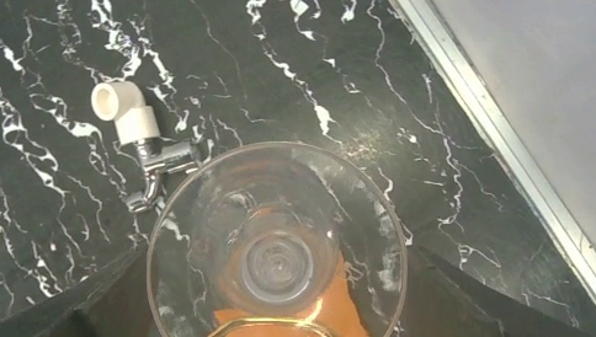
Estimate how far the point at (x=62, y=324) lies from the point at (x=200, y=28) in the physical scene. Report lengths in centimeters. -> roughly 46.8 centimeters
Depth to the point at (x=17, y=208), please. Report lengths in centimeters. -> roughly 53.5 centimeters
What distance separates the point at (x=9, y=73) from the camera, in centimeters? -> roughly 54.3 centimeters
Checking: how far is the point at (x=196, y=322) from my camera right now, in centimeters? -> roughly 13.8 centimeters
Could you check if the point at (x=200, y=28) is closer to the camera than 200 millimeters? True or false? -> false
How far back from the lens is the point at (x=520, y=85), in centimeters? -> roughly 41.5 centimeters
